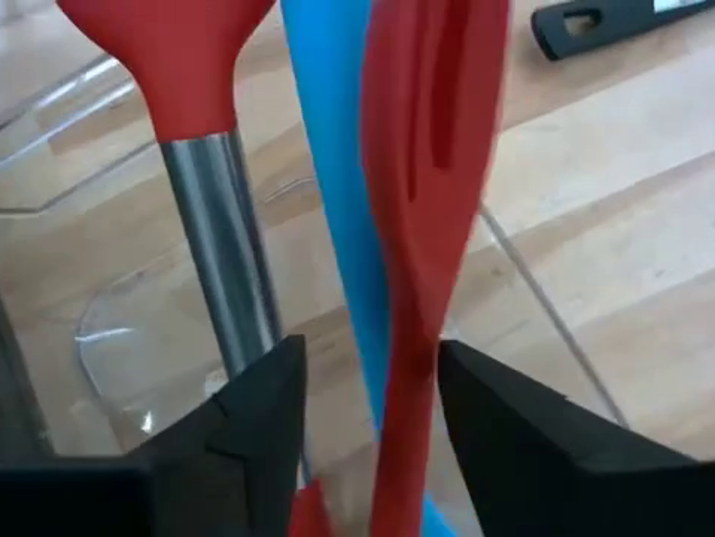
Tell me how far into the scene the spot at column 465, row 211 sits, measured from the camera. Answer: approx. 4.8 inches
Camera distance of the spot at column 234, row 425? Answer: approx. 2.6 inches
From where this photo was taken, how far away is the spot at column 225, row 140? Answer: approx. 4.1 inches
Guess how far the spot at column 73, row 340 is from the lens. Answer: approx. 9.2 inches
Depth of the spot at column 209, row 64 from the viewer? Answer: approx. 3.9 inches
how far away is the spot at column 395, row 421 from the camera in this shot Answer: approx. 4.7 inches
